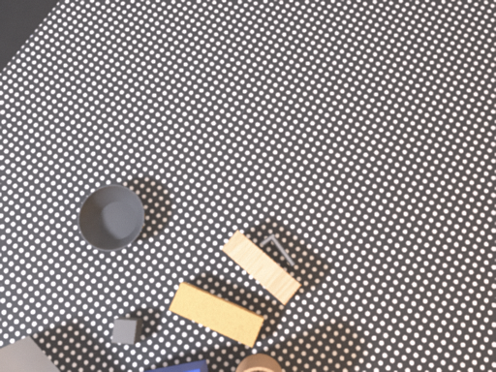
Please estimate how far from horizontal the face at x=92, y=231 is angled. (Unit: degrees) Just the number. 54
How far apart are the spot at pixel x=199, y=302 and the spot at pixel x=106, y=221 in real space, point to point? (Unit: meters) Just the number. 0.166
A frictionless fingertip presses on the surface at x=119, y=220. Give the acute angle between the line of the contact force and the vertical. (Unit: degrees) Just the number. 0
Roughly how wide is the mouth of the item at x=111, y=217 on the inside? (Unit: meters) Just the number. 0.081
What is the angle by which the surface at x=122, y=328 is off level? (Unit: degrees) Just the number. 0
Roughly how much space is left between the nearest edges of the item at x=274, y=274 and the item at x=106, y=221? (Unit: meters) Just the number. 0.104
